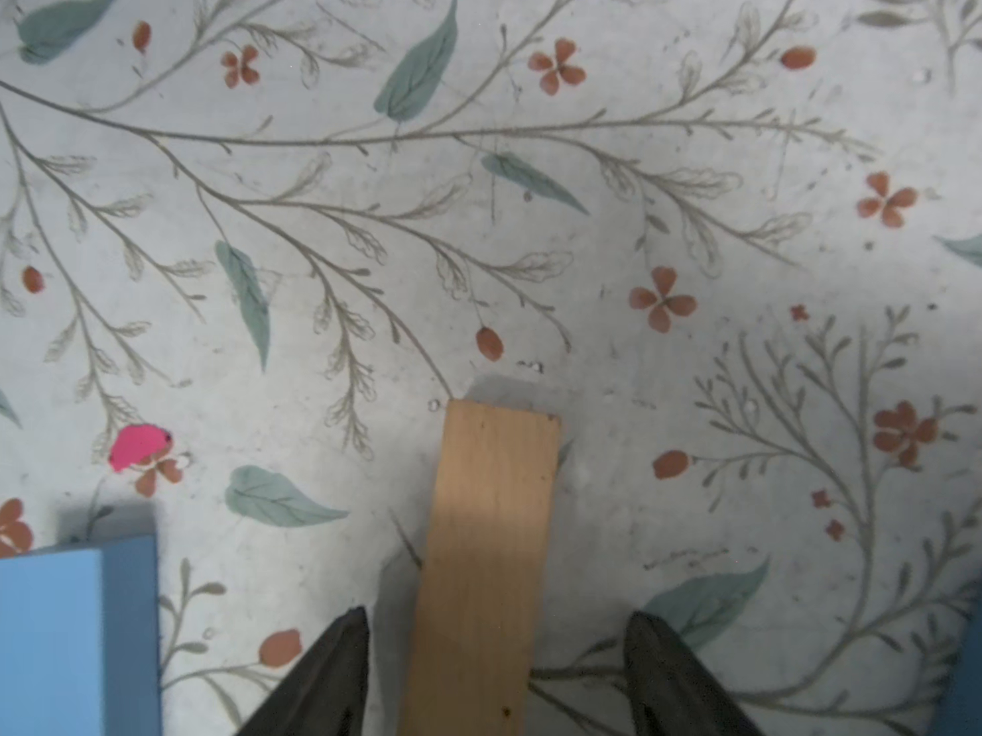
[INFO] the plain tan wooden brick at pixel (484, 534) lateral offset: 0.4 centimeters left.
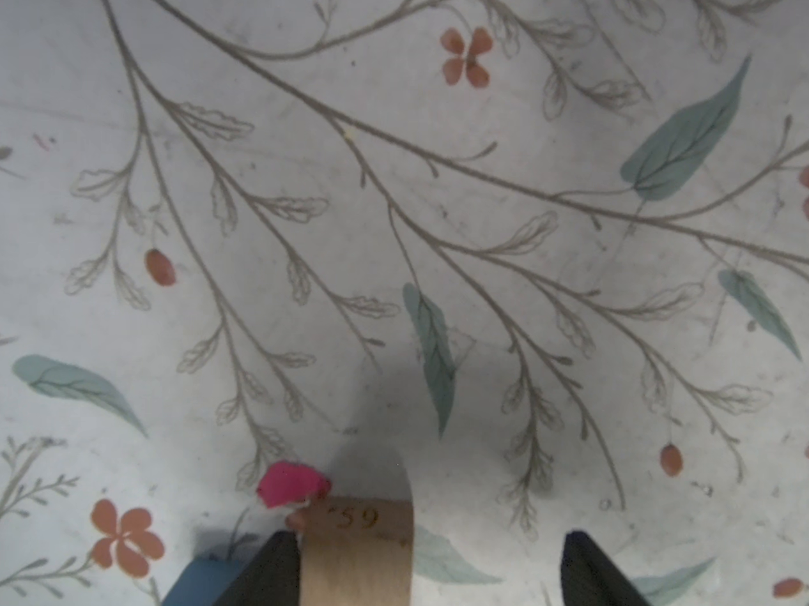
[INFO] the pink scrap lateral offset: 3.4 centimeters left.
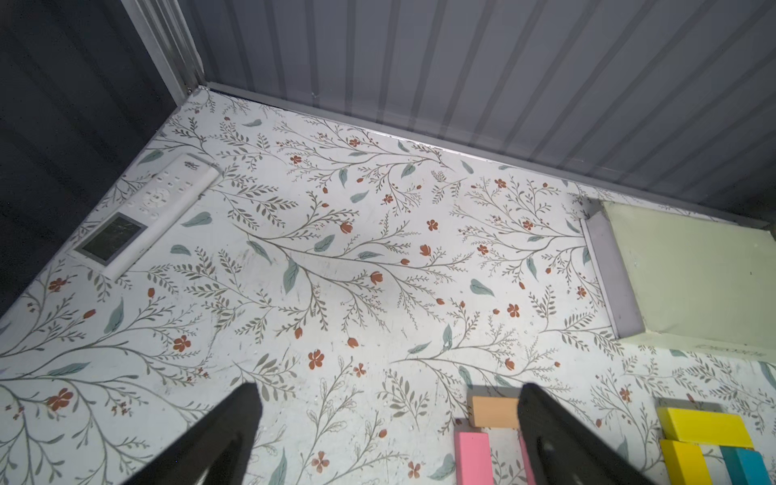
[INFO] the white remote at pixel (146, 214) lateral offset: 26.5 centimeters left.
